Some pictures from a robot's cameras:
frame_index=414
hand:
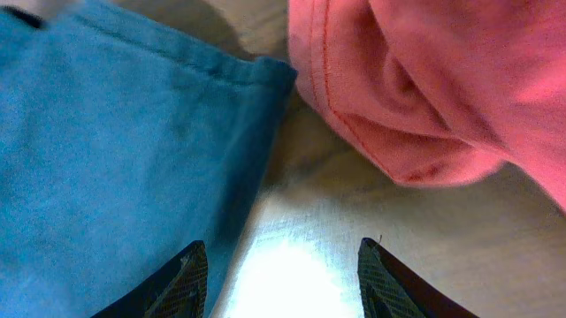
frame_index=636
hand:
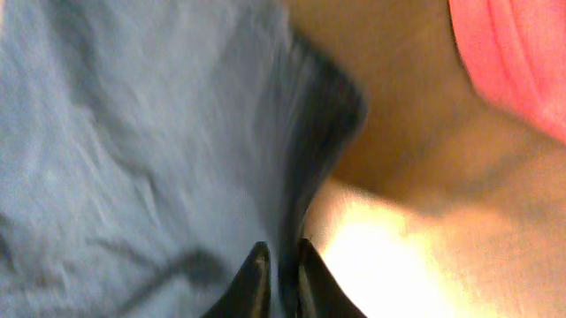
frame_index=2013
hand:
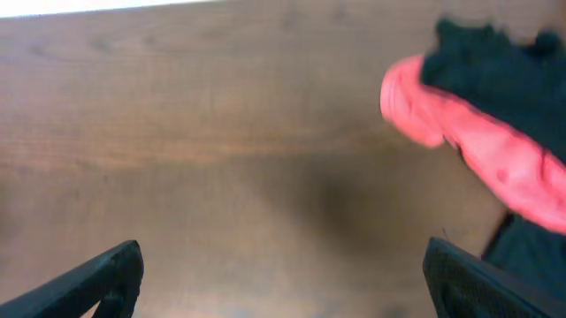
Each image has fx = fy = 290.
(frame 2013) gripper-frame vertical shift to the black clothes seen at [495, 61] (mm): up: 32
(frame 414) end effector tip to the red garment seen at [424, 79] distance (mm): 77
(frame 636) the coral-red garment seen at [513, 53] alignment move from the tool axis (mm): right: 81, up: 63
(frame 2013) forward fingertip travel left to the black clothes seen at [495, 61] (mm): 320
